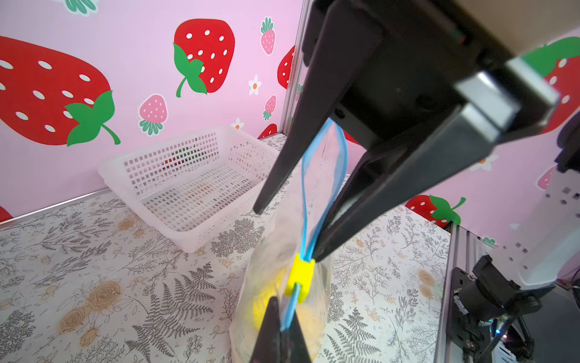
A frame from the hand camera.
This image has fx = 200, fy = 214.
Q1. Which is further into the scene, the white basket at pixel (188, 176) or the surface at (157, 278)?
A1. white basket at pixel (188, 176)

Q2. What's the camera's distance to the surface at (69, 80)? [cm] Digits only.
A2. 38.3

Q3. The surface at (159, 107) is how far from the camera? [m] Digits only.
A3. 0.524

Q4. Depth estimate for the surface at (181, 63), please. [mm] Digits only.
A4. 514

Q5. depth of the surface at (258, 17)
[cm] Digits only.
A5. 60.8

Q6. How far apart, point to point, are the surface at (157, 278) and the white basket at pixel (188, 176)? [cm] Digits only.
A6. 27.7

